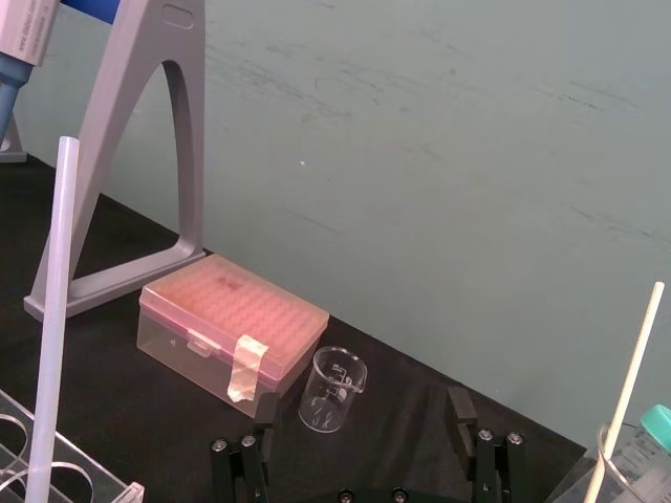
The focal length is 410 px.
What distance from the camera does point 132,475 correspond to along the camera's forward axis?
0.224 meters

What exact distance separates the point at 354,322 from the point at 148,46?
0.546m

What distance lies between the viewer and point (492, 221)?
594mm

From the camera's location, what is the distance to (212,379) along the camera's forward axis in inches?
11.15

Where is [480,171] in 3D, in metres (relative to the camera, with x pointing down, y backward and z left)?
(-0.123, -0.581, -0.199)

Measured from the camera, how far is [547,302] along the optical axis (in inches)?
23.48

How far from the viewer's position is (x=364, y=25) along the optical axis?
0.580 meters

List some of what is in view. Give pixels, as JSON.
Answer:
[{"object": "small beaker", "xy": [333, 391]}]

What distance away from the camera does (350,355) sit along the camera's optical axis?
0.300 metres

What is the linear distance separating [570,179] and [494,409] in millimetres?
339

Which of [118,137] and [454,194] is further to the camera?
[454,194]

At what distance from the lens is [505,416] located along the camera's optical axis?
14.48 inches

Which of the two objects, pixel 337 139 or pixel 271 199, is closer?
pixel 337 139

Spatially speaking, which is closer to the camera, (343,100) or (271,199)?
(343,100)

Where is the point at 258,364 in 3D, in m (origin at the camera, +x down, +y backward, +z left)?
(0.069, -0.267, 0.053)

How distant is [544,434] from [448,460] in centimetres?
11.7

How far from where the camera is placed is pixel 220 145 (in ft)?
2.368

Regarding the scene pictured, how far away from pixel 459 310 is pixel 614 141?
0.309 m
